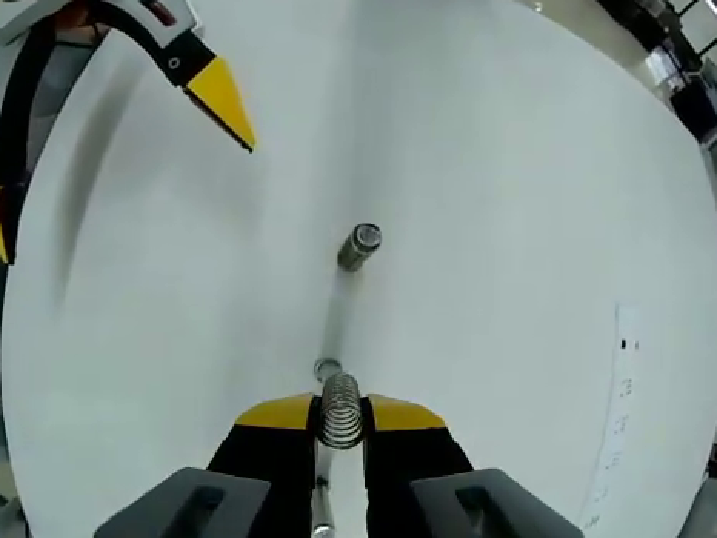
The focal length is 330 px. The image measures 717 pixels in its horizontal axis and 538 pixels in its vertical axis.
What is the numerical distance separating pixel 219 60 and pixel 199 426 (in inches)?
8.11

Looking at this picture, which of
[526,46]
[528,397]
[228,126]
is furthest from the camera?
[526,46]

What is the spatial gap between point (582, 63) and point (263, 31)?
0.449 meters

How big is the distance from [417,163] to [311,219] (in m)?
0.091

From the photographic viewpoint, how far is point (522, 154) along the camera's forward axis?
256 mm

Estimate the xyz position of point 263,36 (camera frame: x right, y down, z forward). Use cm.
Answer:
(-8.1, -20.9, 22.9)

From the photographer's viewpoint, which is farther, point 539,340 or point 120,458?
point 539,340

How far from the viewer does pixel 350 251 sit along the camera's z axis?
0.565 feet

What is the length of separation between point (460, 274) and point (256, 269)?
0.138m

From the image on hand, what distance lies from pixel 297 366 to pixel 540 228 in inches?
8.66

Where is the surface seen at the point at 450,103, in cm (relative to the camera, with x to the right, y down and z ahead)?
(8.2, -14.2, 24.9)

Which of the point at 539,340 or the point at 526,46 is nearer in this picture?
the point at 539,340

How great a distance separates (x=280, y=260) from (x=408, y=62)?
0.212 meters

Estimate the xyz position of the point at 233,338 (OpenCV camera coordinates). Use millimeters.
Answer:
(-76, 43, 185)

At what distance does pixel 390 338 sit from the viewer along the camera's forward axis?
0.204 meters

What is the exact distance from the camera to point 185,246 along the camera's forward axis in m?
0.188

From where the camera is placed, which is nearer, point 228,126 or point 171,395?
point 228,126

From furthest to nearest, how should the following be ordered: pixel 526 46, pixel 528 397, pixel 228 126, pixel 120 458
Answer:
1. pixel 526 46
2. pixel 528 397
3. pixel 120 458
4. pixel 228 126

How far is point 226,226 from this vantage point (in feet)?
0.643

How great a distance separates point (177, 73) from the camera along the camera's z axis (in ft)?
0.360

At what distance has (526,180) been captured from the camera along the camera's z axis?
25.1cm

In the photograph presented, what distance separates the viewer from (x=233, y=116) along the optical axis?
129 millimetres

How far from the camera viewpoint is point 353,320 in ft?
0.662
